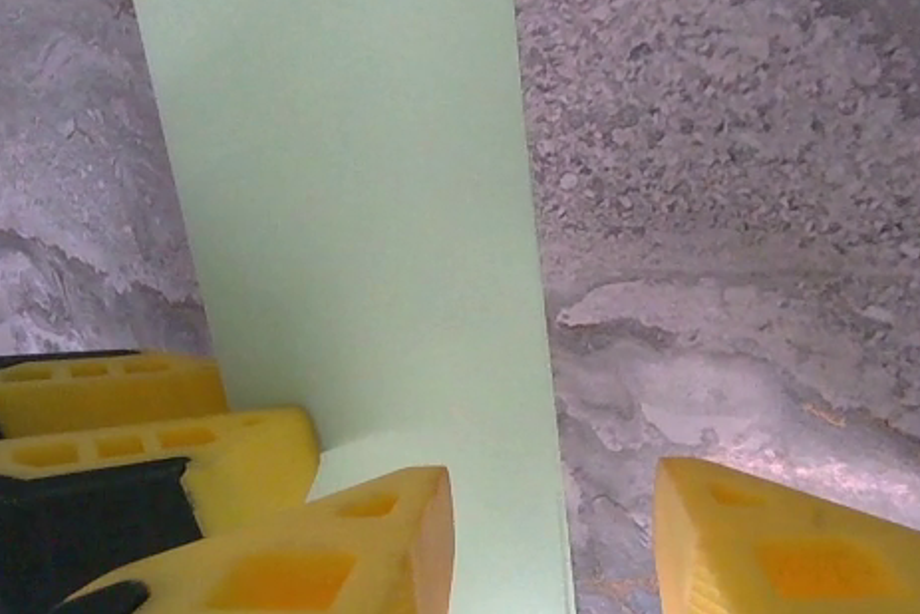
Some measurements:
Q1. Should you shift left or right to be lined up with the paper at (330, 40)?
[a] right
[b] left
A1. b

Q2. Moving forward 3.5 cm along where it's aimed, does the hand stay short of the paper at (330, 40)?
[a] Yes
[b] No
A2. a

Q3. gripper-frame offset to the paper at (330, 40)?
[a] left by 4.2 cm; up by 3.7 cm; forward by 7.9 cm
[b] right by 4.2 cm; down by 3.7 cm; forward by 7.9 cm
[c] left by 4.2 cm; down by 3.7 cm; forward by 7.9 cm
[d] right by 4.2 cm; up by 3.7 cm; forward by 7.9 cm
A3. a

